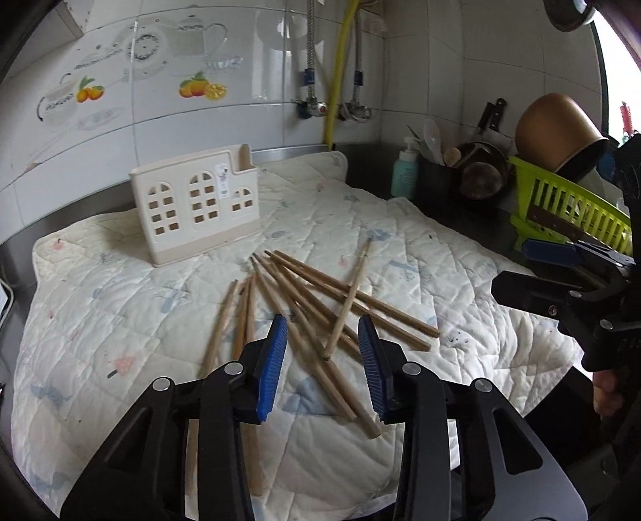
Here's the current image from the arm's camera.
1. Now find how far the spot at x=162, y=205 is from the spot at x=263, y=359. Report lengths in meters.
Looks like 0.293 m.
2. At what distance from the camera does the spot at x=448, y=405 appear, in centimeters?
Approximately 6.3 cm.
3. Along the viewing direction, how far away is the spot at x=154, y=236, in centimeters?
28.7 cm or so.
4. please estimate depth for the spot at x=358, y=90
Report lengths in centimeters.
Roughly 51.8 cm.
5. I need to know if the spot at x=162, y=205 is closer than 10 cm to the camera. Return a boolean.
false
